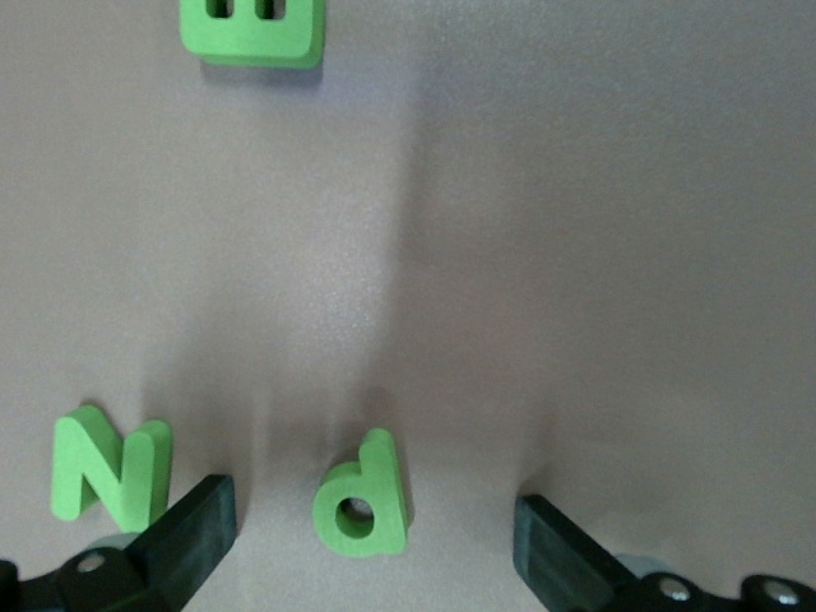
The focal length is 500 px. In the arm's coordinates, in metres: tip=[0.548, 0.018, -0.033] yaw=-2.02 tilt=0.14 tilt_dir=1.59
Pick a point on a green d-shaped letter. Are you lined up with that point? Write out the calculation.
Green d-shaped letter: pixel (372, 481)
Where the gripper would land: (380, 498)
Error right in the image ≈ 0.006 m
Error up in the image ≈ 0.024 m
Image right, in the arm's axes = (cos(yaw), sin(yaw)) = (cos(-2.02), sin(-2.02)) = (-0.434, -0.901)
Image up, in the arm's axes = (-sin(yaw), cos(yaw)) = (0.901, -0.434)
Move = error right × image right + error up × image up = 0.006 × (-0.434, -0.901) + 0.024 × (0.901, -0.434) = (0.019, -0.016) m
Target = tip + move = (0.548, 0.018) + (0.019, -0.016) = (0.567, 0.002) m
Length of the move = √(0.019² + (-0.016)²) = 0.025 m
Lined up (within 0.02 m)? 0.025 ≥ 0.02, so no
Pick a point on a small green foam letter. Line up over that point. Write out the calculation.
Small green foam letter: pixel (100, 468)
Where the gripper would land: (380, 498)
Error right in the image ≈ -0.071 m
Error up in the image ≈ 0.025 m
Image right, in the arm's axes = (cos(yaw), sin(yaw)) = (cos(-2.02), sin(-2.02)) = (-0.434, -0.901)
Image up, in the arm's axes = (-sin(yaw), cos(yaw)) = (0.901, -0.434)
Move = error right × image right + error up × image up = -0.071 × (-0.434, -0.901) + 0.025 × (0.901, -0.434) = (0.053, 0.053) m
Target = tip + move = (0.548, 0.018) + (0.053, 0.053) = (0.601, 0.071) m
Length of the move = √(0.053² + 0.053²) = 0.075 m
Lined up before moving (within 0.02 m)? 0.075 ≥ 0.02, so no
